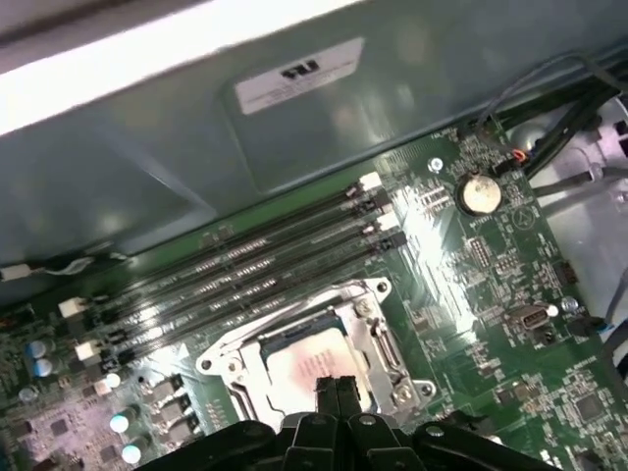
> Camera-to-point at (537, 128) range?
Looks like 22.5 centimetres.
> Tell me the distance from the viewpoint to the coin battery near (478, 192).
Estimated at 19.8 centimetres.
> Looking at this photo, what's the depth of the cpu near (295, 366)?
It's 18.4 centimetres away.
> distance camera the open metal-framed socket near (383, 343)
Maybe 18.8 centimetres.
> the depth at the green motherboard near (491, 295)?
Around 20.0 centimetres.
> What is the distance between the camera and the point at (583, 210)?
I'd say 22.2 centimetres.
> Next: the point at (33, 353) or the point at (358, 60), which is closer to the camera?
The closer one is the point at (358, 60).
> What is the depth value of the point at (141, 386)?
I'd estimate 18.6 centimetres.
